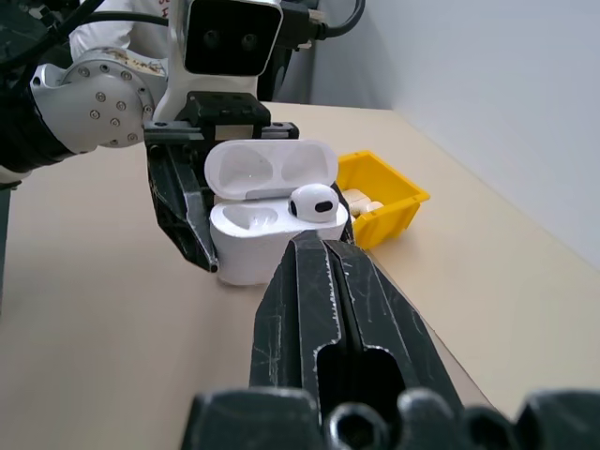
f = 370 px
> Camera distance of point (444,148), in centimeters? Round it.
82 centimeters from the camera.
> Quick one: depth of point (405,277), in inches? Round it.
Depth: 18 inches.
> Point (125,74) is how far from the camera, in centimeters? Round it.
Close to 23 centimeters.
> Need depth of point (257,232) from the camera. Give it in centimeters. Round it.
It's roughly 13 centimeters from the lens.
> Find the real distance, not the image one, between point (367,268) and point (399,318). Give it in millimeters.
Just about 13 millimeters.
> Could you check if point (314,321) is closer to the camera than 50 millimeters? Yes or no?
no
